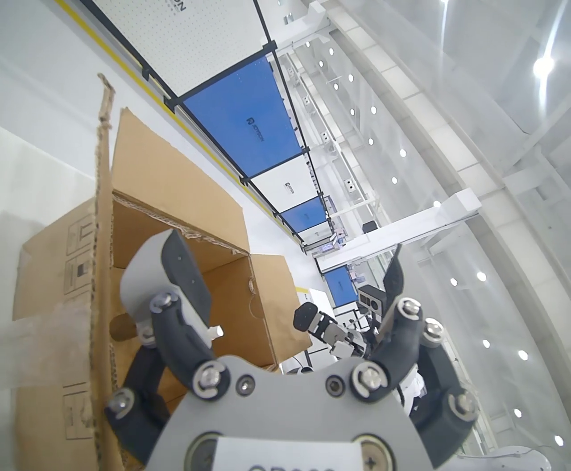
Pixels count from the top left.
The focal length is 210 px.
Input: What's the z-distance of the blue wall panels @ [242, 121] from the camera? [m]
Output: 2.503 m.
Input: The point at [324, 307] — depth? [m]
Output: 2.012 m.
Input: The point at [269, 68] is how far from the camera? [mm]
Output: 2061 mm.
